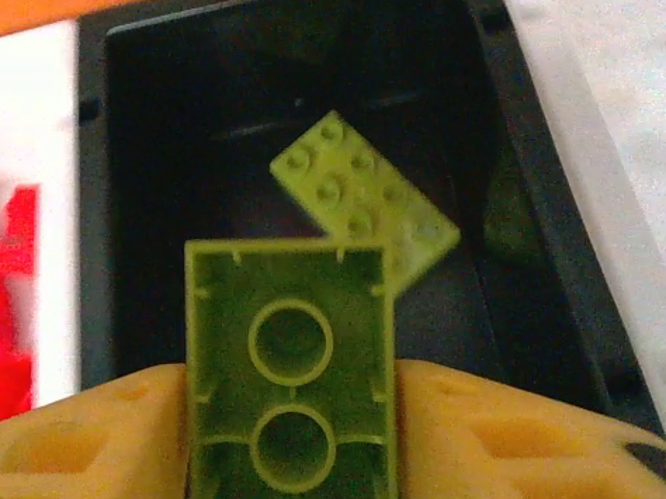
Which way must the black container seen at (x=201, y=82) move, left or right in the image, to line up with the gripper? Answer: right
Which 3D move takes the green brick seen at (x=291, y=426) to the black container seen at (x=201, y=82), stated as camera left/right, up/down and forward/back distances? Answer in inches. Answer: 1.2 left, 2.8 up, 4.1 forward
